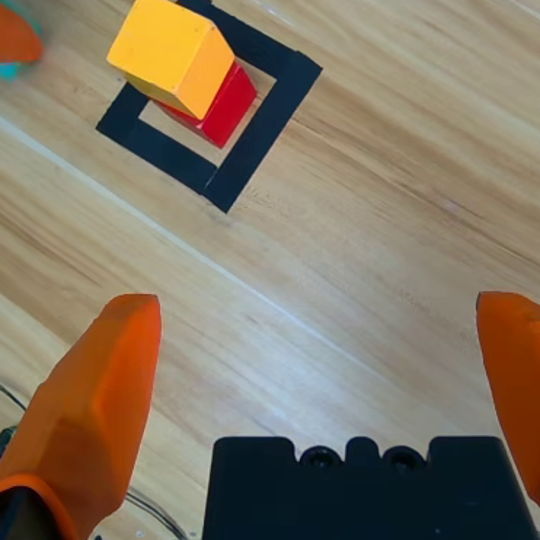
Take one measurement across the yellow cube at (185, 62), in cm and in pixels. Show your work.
Physical size ≈ 5.4 cm
Edges: (121, 29), (223, 82)
Size in pixels = √((223 − 121)² + (82 − 29)²) = 115 px
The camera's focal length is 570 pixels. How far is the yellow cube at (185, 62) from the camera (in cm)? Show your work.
Depth = focal length × physical size ÷ size in pixels = 570 × 5.4 ÷ 115 = 26.8 cm
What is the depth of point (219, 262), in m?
0.336
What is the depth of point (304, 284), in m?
0.327
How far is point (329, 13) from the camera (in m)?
0.335
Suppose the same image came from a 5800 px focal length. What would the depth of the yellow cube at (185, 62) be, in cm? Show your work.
Depth = focal length × physical size ÷ size in pixels = 5800 × 5.4 ÷ 115 = 272.3 cm
